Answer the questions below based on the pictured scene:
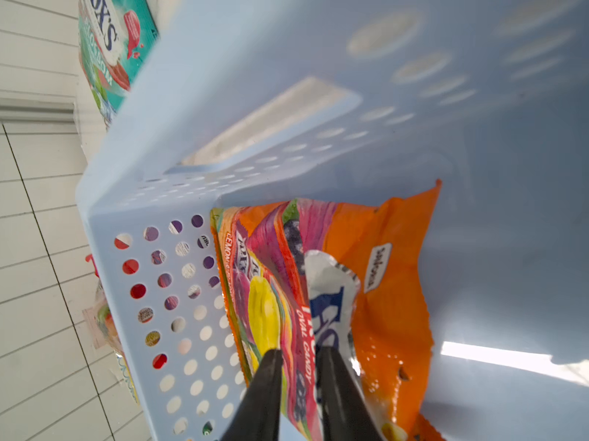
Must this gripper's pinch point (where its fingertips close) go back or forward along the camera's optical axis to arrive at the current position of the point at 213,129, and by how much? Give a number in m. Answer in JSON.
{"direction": "back", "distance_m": 0.034}

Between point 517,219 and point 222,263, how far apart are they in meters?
0.169

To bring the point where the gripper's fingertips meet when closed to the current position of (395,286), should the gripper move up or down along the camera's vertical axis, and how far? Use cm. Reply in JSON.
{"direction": "up", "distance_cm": 2.8}

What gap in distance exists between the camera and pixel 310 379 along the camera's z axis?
0.095 meters

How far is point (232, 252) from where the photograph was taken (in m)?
0.163

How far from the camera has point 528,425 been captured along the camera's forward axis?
8.5 cm

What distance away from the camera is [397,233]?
87 millimetres

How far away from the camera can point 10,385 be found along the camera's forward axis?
0.446 m

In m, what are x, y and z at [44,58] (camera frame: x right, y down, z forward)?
(-0.393, -0.238, 0.398)

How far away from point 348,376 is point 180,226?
0.487 ft

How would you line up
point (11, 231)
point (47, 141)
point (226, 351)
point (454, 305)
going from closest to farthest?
point (454, 305)
point (226, 351)
point (11, 231)
point (47, 141)

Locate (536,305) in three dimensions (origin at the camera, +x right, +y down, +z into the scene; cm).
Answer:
(7.6, 2.5, 7.5)

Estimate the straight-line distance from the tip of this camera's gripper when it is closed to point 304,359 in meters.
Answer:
0.002

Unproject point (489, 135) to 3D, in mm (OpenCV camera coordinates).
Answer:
(59, -24, 74)

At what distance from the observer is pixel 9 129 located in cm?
48.3

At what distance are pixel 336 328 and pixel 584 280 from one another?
0.073 m

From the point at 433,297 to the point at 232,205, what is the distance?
5.44 inches

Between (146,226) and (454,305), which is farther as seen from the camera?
(146,226)

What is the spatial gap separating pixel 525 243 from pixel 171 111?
0.336 ft

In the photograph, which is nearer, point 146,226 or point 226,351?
point 146,226

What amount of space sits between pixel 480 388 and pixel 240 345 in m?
0.148

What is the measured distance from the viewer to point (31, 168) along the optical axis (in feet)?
1.624

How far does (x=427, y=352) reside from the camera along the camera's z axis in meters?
0.090

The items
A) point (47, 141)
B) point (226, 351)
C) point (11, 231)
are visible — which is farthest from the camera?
point (47, 141)

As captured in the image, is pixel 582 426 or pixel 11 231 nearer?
pixel 582 426

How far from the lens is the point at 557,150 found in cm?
6.5

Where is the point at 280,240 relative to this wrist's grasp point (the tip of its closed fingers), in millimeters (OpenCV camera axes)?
(-10, -42, 17)
